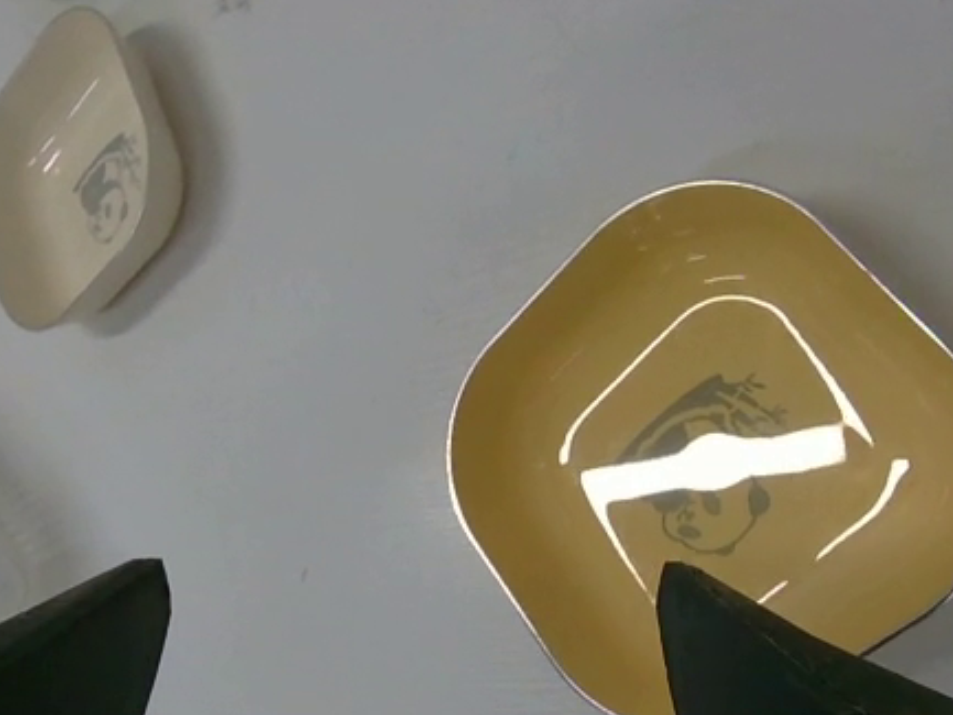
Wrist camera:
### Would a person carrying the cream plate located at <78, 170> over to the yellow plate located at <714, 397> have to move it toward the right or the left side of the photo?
right

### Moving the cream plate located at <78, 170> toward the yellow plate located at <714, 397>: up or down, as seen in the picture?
down

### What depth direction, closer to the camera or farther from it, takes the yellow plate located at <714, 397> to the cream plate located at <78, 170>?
farther

